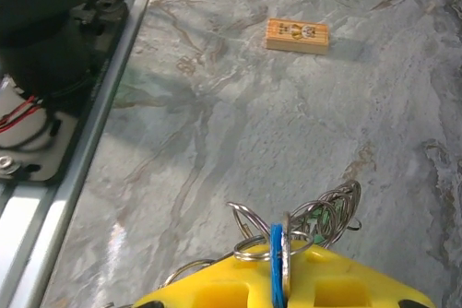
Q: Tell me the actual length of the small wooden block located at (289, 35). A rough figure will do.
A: 59 millimeters end to end.
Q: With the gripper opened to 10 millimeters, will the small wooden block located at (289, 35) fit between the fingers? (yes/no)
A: No.
